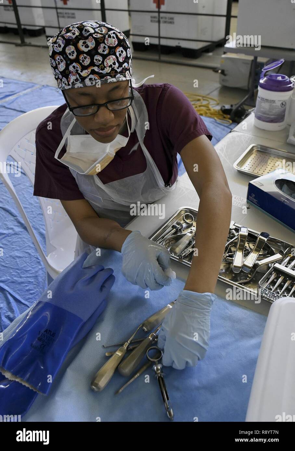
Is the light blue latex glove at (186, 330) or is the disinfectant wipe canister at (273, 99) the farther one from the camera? disinfectant wipe canister
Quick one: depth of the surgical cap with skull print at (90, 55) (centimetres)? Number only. 97.9
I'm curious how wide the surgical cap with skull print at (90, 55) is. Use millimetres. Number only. 174
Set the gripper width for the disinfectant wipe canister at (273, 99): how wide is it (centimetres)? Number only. 10.7
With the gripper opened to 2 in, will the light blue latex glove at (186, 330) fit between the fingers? nope
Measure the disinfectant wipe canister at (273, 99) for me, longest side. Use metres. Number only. 0.233
